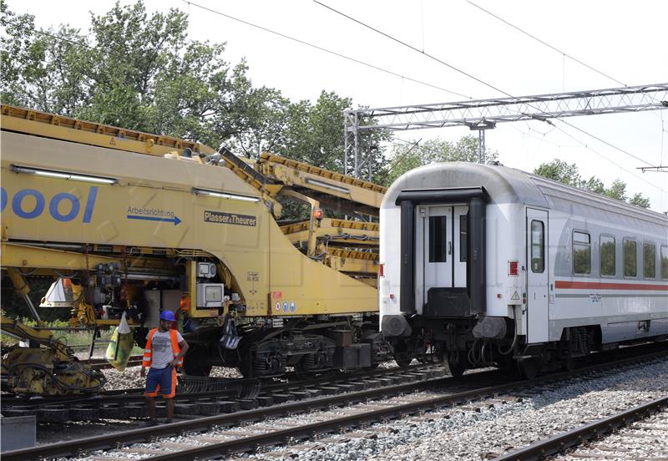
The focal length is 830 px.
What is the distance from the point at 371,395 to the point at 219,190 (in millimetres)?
3976

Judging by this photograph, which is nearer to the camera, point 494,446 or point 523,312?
point 494,446

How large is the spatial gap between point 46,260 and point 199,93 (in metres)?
33.4

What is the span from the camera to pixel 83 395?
1165 centimetres

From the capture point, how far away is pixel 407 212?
13.5 m

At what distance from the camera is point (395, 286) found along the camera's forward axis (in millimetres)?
13594

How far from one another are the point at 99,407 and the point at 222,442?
9.77ft

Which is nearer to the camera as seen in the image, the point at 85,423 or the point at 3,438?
the point at 3,438

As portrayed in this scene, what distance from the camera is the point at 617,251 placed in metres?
16.5

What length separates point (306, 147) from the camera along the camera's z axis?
44156mm

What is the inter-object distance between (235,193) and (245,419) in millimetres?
4128

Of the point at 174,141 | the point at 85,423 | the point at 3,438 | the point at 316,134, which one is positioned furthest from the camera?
the point at 316,134

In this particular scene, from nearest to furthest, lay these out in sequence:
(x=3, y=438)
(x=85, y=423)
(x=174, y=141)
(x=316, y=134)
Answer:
1. (x=3, y=438)
2. (x=85, y=423)
3. (x=174, y=141)
4. (x=316, y=134)

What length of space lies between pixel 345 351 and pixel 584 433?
6780 millimetres

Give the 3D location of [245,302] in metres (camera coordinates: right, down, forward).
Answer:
(-1.44, 1.18, 13.54)

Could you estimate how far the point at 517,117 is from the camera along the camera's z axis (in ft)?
97.2

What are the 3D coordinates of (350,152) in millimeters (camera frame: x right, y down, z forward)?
(858, -4112, 43750)

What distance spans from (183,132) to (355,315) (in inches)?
1027

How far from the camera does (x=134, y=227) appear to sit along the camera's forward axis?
1162 cm

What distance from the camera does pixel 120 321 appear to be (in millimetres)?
11906

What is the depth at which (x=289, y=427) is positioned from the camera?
33.7 feet

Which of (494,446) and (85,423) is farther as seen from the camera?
(85,423)

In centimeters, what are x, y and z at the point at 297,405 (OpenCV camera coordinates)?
(-50, 242, 1147)
